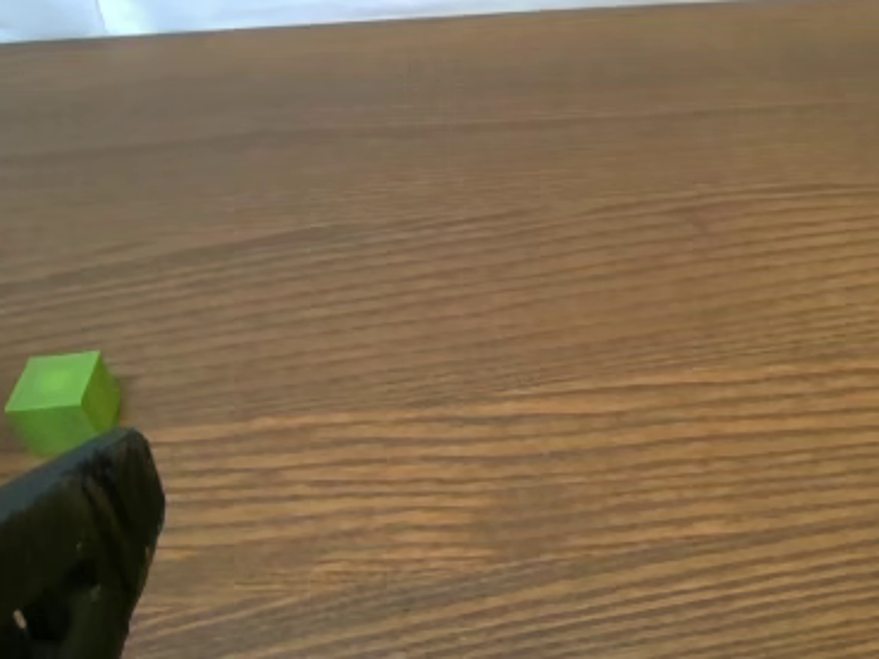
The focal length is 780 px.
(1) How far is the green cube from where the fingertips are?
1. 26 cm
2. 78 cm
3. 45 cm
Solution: 1
